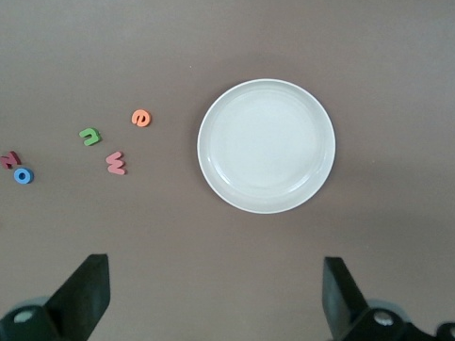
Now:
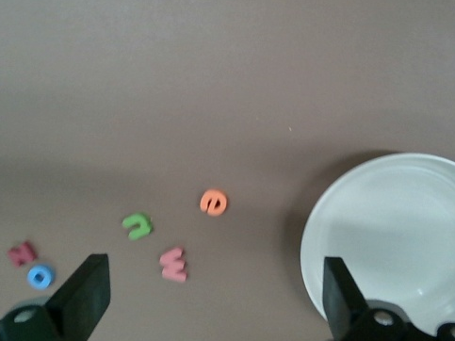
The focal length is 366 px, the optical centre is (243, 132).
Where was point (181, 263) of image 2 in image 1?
[121, 162]
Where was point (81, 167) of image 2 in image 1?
[49, 96]
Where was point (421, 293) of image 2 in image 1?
[284, 177]
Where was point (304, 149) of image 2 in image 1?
[200, 79]
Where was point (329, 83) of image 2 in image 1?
[214, 34]
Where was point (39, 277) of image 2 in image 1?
[21, 176]
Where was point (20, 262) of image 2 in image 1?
[8, 166]
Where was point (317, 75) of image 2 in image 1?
[206, 29]
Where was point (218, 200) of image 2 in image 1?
[143, 116]
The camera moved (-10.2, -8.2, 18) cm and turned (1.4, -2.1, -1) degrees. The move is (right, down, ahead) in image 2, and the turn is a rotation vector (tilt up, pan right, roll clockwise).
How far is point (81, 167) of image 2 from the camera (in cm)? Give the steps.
Same point in image 1: (49, 96)
Lens distortion: small
With the camera's turn undone = (49, 96) rotated by (-1.4, 2.1, 1) degrees = (67, 102)
Parallax in y = 102 - 167 = -65 px
Pixels from centre = 102 - 132 = -30 px
Depth = (focal length * move down - pixels from centre * move ahead) / parallax = (366 * (-8.2) - (-30) * 18) / (-65) = (-3001.2 - (-540)) / (-65) = -2461.2 / (-65) = 37.9 cm
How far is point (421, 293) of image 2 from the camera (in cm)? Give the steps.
Same point in image 1: (284, 177)
Lens distortion: small
With the camera's turn undone = (284, 177) rotated by (-1.4, 2.1, 1) degrees = (297, 187)
Parallax in x = 297 - 421 = -124 px
Pixels from centre = 297 - 243 = 54 px
Depth = (focal length * move right - pixels from centre * move ahead) / parallax = (366 * (-10.2) - 54 * 18) / (-124) = (-3733.2 - 972) / (-124) = -4705.2 / (-124) = 37.9 cm
